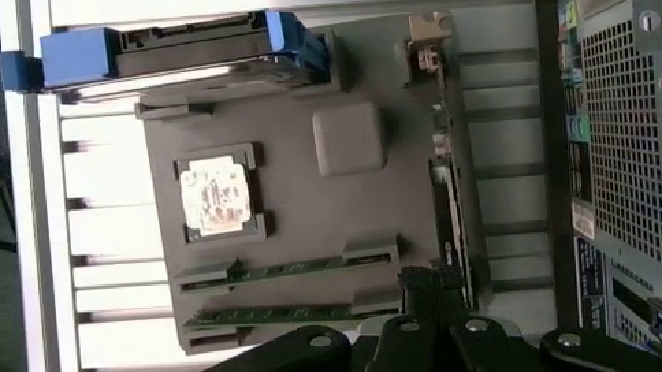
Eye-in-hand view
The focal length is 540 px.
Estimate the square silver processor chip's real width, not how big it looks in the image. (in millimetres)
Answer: That'd be about 44 mm.
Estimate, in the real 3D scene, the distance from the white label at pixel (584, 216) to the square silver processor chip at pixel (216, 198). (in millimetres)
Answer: Roughly 235 mm.
